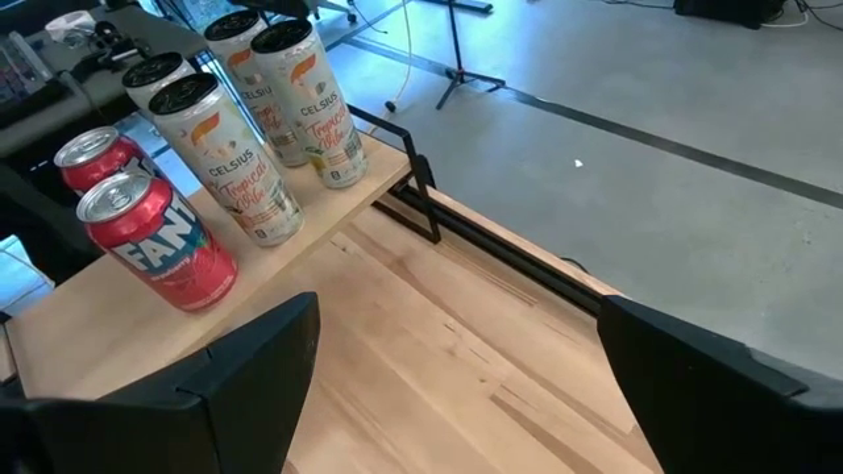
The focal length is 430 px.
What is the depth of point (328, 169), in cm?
42.9
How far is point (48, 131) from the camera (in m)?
0.727
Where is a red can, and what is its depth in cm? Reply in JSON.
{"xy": [100, 153], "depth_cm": 35.8}
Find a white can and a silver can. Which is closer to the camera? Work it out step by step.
White can: at (200, 123), depth ~ 31.0 cm
Silver can: at (165, 67), depth ~ 35.8 cm
Compare the depths: 31.0 < 35.8
Closer to the camera: white can
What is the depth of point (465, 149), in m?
2.055
